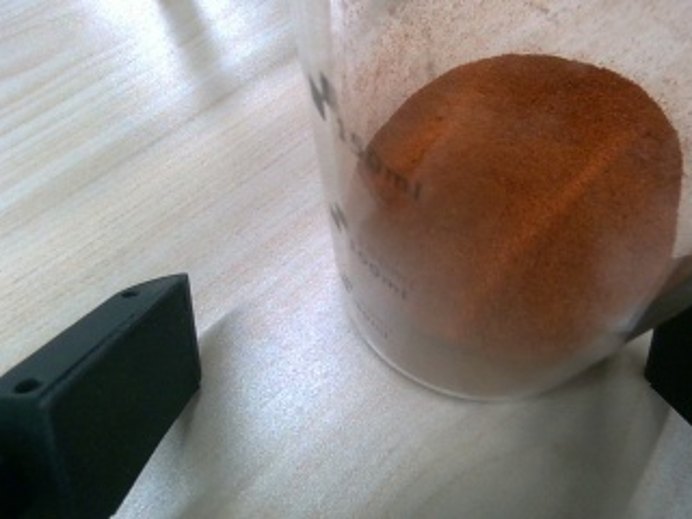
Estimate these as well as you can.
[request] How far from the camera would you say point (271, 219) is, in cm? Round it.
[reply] 15 centimeters.
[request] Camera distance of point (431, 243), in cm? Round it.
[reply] 6 centimeters.
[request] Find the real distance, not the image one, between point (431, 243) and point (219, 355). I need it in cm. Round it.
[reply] 9 centimeters.
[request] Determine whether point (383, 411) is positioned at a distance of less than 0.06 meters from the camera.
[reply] No.
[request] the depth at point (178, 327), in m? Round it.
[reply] 0.09 meters.
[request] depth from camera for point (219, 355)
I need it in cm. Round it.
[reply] 13 centimeters.
